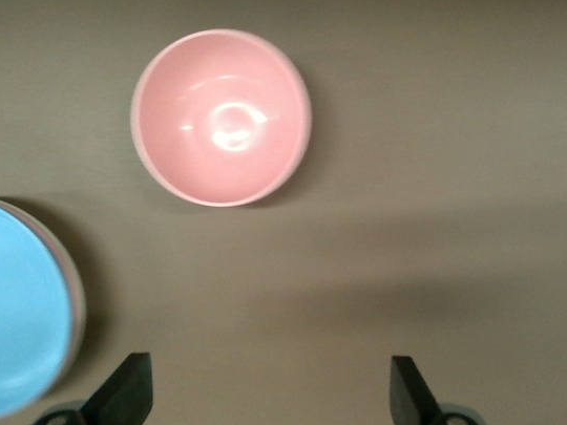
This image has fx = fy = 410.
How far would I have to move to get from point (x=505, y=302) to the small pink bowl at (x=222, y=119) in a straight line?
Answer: around 30.9 cm
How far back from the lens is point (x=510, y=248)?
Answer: around 36.3 cm
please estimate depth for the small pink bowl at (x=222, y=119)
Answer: around 36.0 cm
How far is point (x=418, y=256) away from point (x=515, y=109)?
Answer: around 15.9 cm
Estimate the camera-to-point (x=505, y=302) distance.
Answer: around 36.6 cm
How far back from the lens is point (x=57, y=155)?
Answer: around 38.1 cm
